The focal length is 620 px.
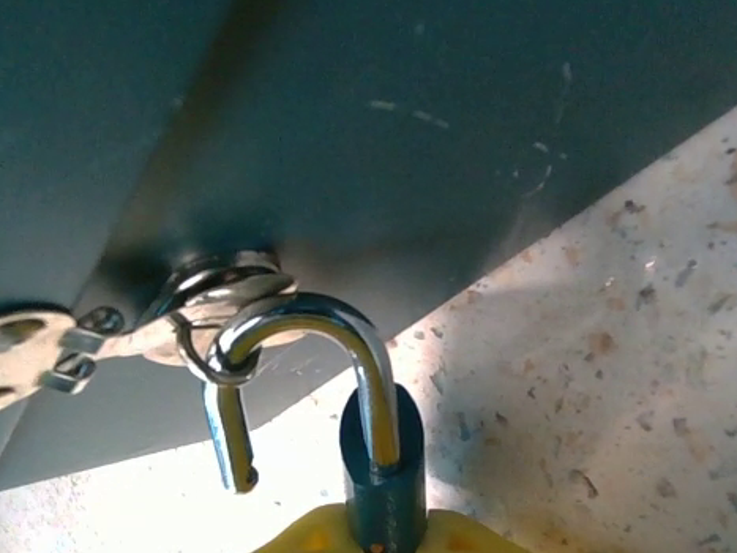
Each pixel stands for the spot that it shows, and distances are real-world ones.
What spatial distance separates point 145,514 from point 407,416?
0.167 metres

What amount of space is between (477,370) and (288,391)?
4.4 centimetres

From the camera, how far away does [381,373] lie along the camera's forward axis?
0.073 meters

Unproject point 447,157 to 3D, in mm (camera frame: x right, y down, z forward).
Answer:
(8, -12, 62)

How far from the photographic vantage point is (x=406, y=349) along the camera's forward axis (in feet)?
0.353

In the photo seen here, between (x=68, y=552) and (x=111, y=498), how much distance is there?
8.7 centimetres

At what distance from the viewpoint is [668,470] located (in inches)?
2.87

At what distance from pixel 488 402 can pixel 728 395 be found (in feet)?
0.115

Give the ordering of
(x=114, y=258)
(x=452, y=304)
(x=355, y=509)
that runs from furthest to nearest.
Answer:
1. (x=452, y=304)
2. (x=355, y=509)
3. (x=114, y=258)

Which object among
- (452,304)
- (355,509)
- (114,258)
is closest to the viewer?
(114,258)

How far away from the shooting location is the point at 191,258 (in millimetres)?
63

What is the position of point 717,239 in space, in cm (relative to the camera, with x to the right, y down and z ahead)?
(3.9, -0.4, 6.8)

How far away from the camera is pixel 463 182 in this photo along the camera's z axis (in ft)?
0.219

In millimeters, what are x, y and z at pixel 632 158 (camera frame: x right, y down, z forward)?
(31, -14, 72)

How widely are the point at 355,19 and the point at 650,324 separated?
0.173ft

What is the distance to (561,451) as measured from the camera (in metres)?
0.085

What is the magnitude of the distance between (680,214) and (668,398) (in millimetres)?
22

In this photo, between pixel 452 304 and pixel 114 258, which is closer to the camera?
pixel 114 258

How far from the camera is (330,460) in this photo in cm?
12.6

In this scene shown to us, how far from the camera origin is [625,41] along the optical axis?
53 mm

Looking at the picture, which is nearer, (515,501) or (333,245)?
(333,245)

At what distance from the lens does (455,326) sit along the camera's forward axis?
0.324 feet
